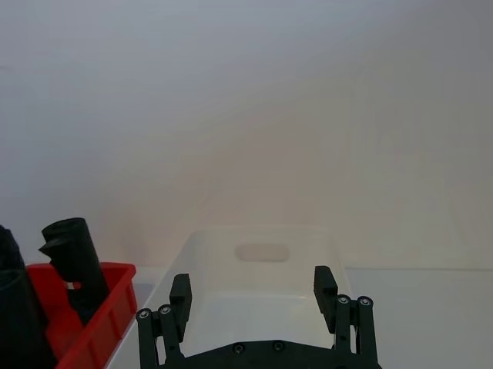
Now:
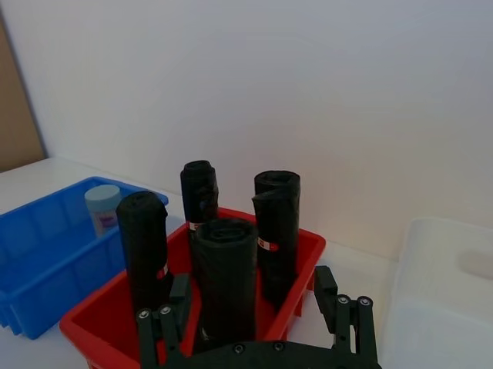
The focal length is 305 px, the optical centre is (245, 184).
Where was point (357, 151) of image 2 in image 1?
[154, 187]
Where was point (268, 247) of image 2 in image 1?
[72, 287]
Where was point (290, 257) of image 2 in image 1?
[96, 290]
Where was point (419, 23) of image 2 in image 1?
[162, 88]
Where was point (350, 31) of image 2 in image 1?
[118, 96]
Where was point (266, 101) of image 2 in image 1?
[69, 158]
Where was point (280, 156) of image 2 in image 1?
[96, 203]
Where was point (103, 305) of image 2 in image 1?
out of view
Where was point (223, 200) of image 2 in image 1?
hidden
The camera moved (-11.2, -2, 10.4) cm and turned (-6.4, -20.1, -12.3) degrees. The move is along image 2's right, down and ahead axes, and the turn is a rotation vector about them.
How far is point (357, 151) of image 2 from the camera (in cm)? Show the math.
In image 1: (154, 187)
Lens distortion: small
Corrected for the turn = (154, 187) rotated by (6.4, 20.1, 12.3) degrees = (268, 146)
Shift in x = 268 − 357 = -89 px
Pixels from centre = 268 − 245 = 23 px
Depth = (focal length × move right − pixels from centre × move ahead) ÷ shift = (305 × (-11.2) − 23 × 10.4) ÷ (-89) = (-3416 − 239.2) ÷ (-89) = -3655.2 ÷ (-89) = 41.1 cm
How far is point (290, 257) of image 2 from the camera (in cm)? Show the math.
In image 1: (96, 290)
Lens distortion: small
Corrected for the turn = (96, 290) rotated by (6.4, 20.1, 12.3) degrees = (202, 225)
Shift in x = 202 − 290 = -88 px
Pixels from centre = 202 − 245 = -43 px
Depth = (focal length × move right − pixels from centre × move ahead) ÷ shift = (305 × (-11.2) − (-43) × 10.4) ÷ (-88) = (-3416 − (-447.2)) ÷ (-88) = -2968.8 ÷ (-88) = 33.7 cm
